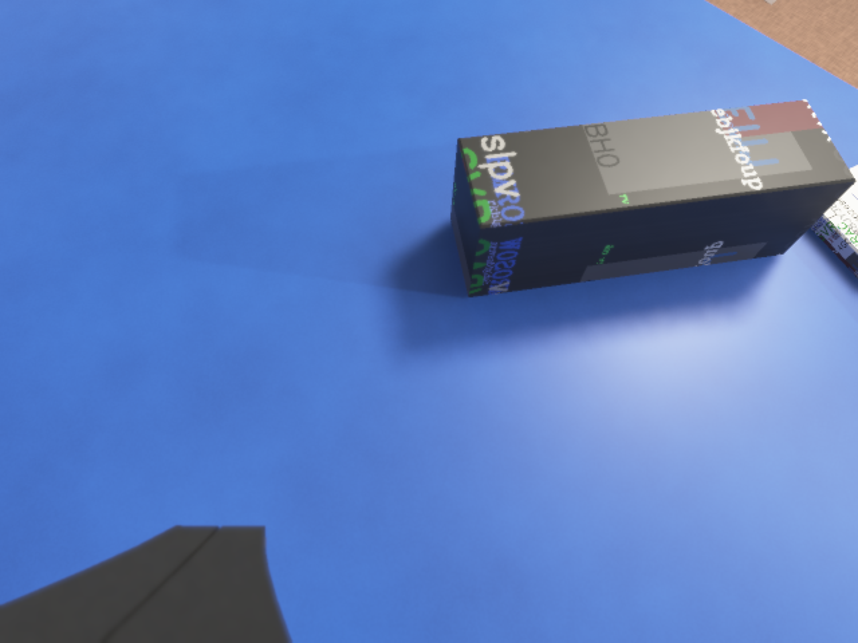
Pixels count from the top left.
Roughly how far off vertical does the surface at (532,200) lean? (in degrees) 90
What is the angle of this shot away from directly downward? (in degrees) 27
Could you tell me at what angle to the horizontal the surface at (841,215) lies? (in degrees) 0
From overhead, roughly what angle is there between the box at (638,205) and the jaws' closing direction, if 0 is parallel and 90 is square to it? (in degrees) 10
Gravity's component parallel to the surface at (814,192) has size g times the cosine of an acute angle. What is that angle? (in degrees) 2
